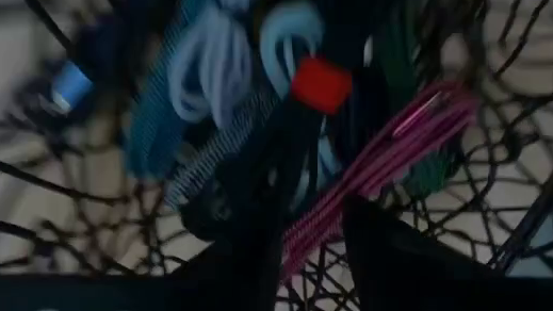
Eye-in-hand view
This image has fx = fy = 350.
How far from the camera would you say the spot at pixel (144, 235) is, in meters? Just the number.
0.228
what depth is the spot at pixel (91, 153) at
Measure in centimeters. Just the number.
20.0
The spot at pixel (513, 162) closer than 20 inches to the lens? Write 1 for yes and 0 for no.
1
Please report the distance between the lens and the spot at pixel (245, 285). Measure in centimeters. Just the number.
5.6
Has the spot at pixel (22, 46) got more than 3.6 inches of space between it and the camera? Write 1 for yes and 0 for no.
1
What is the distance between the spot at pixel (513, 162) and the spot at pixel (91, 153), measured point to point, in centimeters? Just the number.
29.7
